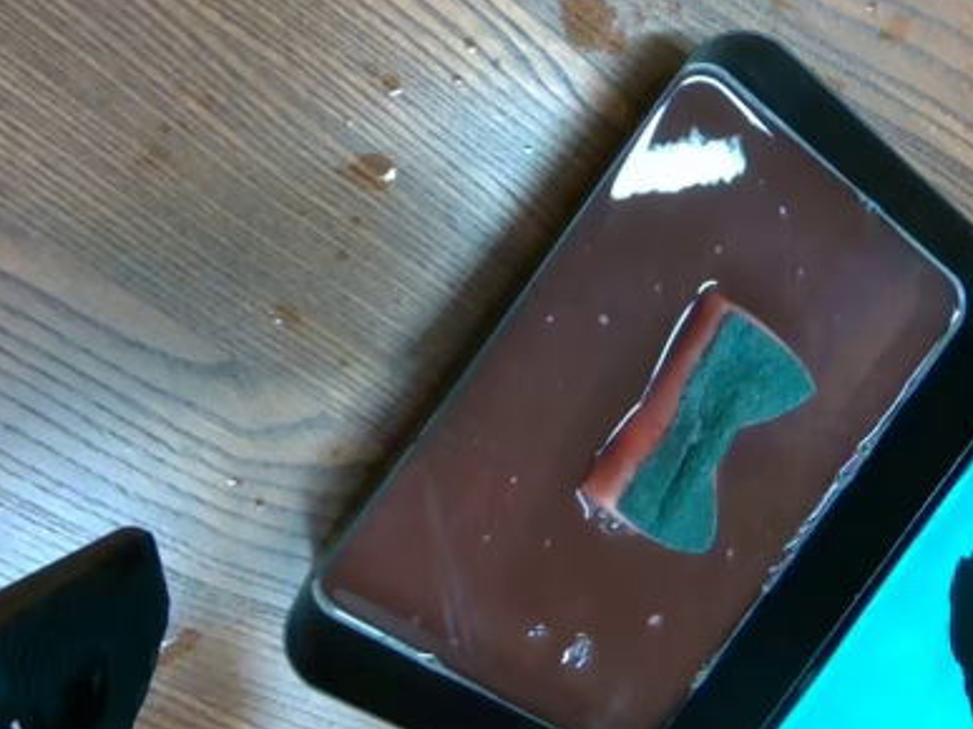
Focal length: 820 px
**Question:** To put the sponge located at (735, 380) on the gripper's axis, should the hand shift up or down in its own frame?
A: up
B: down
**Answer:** B

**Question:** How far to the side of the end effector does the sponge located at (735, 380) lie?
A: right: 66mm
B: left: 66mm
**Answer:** A

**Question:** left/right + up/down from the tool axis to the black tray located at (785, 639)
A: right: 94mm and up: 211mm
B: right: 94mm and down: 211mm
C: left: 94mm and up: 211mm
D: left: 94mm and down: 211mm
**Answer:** B

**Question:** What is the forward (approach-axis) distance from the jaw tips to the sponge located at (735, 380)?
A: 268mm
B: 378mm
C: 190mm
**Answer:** C

